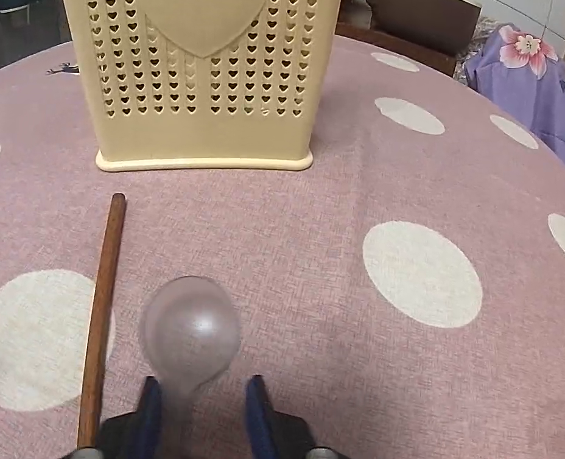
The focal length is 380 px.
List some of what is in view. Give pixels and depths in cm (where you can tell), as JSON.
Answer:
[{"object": "cream heart-pattern utensil holder", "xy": [205, 39], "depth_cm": 16.3}, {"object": "brown chopstick", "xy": [102, 313], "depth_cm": 13.3}, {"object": "clear plastic spoon", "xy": [190, 325]}, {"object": "pink dotted table", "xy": [416, 174], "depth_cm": 25.1}]

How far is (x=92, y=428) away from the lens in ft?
0.327

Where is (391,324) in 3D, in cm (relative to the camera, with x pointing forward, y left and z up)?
(15.6, -4.9, -3.9)

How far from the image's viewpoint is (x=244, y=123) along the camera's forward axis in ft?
0.667

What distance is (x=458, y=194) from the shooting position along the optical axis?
0.244m

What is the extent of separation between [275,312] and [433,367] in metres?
0.073

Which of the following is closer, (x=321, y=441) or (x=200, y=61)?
(x=321, y=441)

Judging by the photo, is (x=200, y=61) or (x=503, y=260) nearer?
(x=200, y=61)

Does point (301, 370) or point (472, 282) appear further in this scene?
point (472, 282)

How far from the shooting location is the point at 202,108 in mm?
192

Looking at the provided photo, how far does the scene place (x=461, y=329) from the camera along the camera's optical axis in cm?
16.0

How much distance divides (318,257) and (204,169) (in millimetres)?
88

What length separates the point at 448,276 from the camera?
0.600 ft

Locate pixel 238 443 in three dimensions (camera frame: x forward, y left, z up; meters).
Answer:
(0.109, 0.012, -0.070)

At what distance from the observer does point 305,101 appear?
0.199m

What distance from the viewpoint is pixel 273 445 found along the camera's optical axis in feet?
0.259

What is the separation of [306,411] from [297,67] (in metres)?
0.160

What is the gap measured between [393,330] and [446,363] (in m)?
0.029
